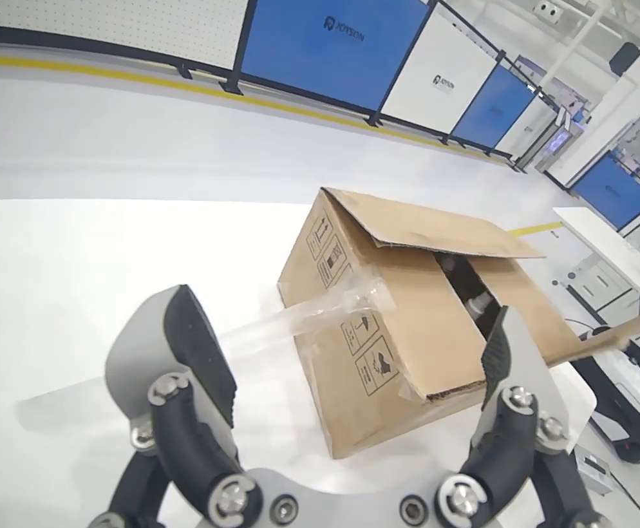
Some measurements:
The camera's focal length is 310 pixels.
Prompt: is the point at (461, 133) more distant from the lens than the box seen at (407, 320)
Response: Yes

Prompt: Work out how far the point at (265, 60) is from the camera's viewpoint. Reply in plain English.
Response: The point at (265, 60) sits 7.6 feet from the camera.

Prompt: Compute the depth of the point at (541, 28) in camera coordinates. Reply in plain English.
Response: The camera's distance to the point at (541, 28) comes out to 18.1 feet.

